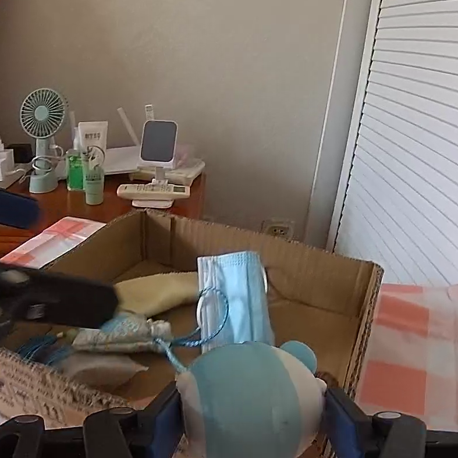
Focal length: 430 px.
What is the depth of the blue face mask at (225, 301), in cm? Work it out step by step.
True size: about 5.3 cm
Endpoints: (199, 305), (265, 297)
Size in the image = sqrt((265 - 199)^2 + (305 - 297)^2) = 66 px
Distance from the camera = focal length * true size / size in the image = 430 * 5.3 / 66 = 34.5 cm
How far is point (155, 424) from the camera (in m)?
0.100
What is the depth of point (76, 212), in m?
0.728
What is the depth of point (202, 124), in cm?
96.5
